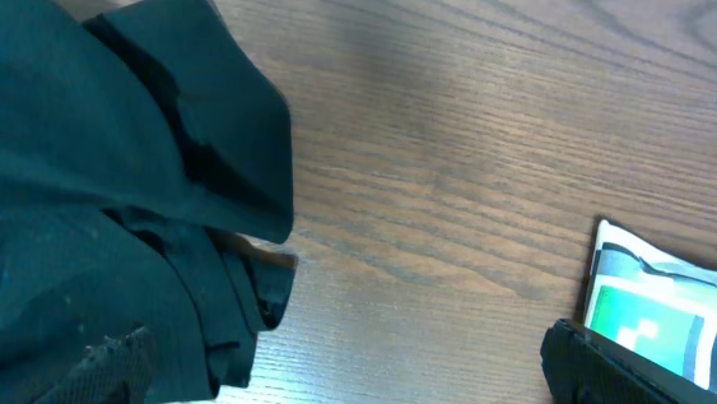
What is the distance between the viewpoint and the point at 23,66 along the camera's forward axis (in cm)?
21.5

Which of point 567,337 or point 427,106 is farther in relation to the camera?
point 427,106

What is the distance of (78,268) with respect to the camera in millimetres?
225

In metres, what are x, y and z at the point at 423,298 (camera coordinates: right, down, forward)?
(0.044, 0.066, 0.286)

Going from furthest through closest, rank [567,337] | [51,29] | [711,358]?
[711,358], [51,29], [567,337]

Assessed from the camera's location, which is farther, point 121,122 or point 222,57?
point 222,57

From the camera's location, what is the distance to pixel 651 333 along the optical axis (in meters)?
0.282

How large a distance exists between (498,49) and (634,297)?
0.205 meters

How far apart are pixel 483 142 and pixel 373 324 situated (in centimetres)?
15.5

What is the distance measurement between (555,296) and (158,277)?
26.5cm

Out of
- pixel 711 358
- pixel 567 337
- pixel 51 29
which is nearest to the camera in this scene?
pixel 567 337

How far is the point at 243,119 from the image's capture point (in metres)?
0.278

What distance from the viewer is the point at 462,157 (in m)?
0.306

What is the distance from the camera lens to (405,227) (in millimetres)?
292

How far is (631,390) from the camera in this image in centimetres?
6.9

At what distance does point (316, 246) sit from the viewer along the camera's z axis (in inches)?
11.11

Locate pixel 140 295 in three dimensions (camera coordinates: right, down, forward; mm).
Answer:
(-127, 54, 238)

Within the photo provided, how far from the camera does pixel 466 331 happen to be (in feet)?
0.938

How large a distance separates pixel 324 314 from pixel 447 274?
0.090 m

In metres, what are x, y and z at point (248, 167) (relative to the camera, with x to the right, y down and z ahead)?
(-0.072, -0.023, 0.272)

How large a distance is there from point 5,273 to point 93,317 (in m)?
0.051

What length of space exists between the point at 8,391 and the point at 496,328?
0.979ft
